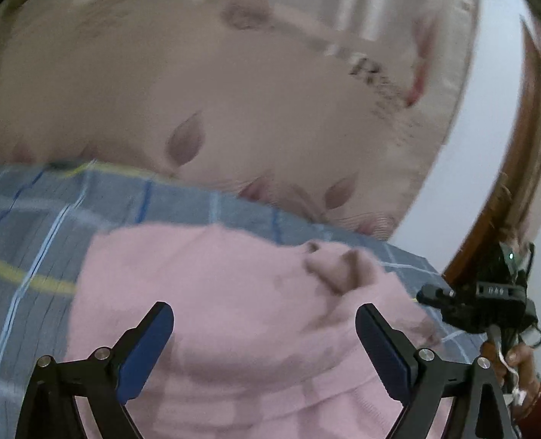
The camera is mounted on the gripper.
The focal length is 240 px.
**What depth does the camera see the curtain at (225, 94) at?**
Seen from the camera, the curtain at (225, 94) lies at a depth of 12.4 in.

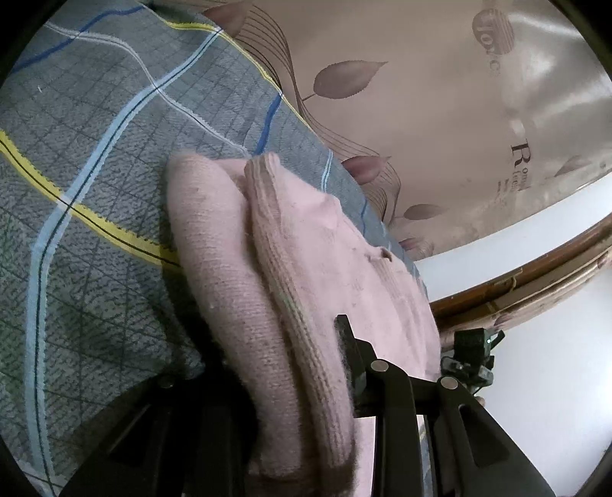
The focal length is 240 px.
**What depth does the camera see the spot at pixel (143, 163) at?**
Seen from the camera, the spot at pixel (143, 163) lies at a depth of 3.6 in.

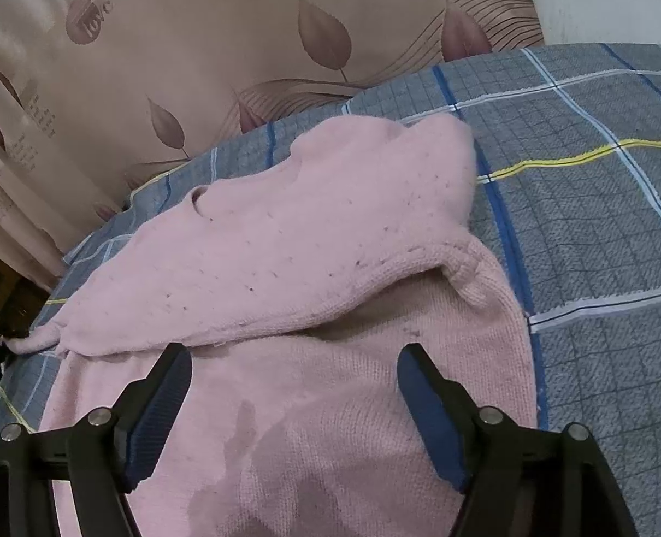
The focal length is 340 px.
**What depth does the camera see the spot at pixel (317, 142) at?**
Seen from the camera, the spot at pixel (317, 142) lies at a depth of 11.5 in.

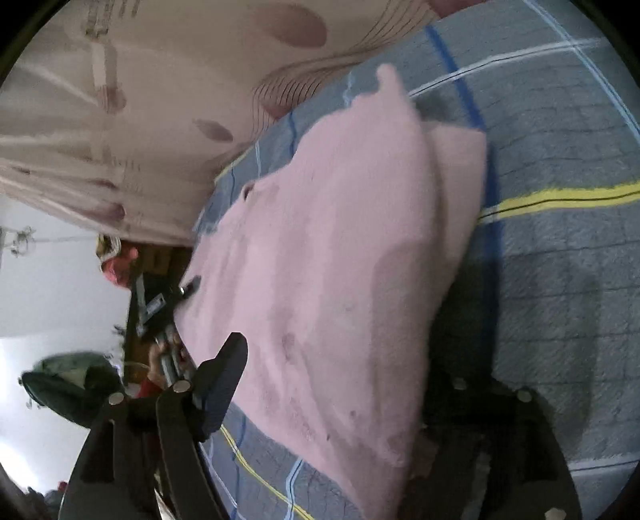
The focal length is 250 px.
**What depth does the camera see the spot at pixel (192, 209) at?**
Seen from the camera, the spot at pixel (192, 209) lies at a depth of 28.9 in.

